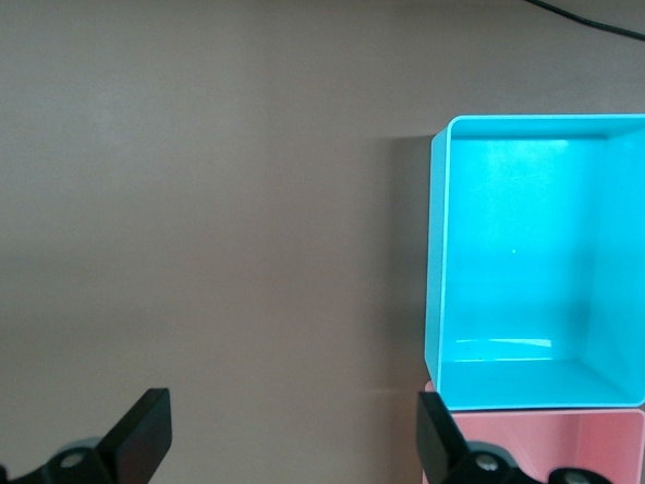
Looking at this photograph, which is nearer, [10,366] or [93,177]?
[93,177]

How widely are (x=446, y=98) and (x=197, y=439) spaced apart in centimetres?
55.7

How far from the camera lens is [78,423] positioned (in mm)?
577

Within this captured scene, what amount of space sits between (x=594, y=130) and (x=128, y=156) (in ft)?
1.807

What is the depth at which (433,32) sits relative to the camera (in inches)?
19.41

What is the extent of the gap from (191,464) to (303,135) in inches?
18.84

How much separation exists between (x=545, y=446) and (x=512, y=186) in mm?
370

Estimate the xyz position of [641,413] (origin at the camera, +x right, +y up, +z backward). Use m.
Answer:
(0.368, -0.198, -0.477)

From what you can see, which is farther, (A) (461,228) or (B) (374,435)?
(B) (374,435)

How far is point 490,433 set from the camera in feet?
1.903

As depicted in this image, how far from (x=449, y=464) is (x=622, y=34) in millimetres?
585

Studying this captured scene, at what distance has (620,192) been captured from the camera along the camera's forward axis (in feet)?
1.628

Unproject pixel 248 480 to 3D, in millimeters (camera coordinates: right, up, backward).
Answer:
(-105, -339, -593)

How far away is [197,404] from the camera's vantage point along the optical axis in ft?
1.880

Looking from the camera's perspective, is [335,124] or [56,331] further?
[56,331]

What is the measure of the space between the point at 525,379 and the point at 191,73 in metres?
0.552

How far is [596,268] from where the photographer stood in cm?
54.0

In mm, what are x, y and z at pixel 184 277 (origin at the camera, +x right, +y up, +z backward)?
(-177, -46, -543)

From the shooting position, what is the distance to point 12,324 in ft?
1.812

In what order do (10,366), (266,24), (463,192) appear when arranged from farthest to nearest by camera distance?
1. (10,366)
2. (463,192)
3. (266,24)

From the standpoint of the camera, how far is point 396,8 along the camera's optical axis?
48.8 cm

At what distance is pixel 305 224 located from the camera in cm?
53.1

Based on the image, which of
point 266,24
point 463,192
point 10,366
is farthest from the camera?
point 10,366
